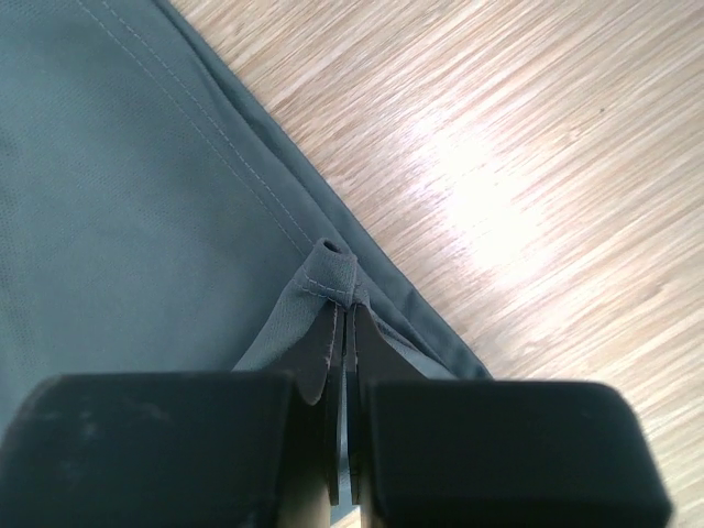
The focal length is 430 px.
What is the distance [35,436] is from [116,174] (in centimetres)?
16.7

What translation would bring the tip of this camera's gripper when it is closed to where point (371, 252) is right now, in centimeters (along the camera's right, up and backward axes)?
(1.1, 2.3, -4.1)

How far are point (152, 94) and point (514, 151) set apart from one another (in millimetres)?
149

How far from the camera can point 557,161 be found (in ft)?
0.610

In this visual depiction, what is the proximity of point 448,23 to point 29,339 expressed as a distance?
22.8 cm

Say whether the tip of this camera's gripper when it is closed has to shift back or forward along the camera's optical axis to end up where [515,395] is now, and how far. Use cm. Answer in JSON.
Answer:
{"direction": "back", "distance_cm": 11.5}

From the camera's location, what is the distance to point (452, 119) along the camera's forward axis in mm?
178

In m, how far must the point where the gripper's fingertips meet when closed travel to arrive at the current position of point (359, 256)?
0.046

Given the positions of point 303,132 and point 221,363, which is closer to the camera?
point 303,132

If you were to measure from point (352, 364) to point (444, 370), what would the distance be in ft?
0.414

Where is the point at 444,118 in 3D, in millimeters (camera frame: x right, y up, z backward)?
(38, 60, -178)

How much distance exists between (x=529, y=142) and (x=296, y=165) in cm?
9.9

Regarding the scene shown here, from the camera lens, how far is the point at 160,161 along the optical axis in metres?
0.173

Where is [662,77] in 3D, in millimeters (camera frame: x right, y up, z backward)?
(129, 78, -178)

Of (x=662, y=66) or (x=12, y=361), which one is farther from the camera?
(x=12, y=361)

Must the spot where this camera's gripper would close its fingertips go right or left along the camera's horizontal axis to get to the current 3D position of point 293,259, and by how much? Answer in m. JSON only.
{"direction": "left", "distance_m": 0.024}

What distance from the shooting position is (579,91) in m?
0.178

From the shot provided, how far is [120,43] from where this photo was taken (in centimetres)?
15.9

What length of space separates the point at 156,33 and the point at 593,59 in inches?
6.78

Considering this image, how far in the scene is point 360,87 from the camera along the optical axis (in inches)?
6.79

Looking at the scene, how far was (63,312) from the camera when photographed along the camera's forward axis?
0.193 metres

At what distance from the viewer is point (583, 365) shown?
218 millimetres

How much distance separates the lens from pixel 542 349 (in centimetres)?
21.3

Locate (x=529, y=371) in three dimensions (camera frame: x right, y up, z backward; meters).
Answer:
(0.089, -0.054, -0.216)
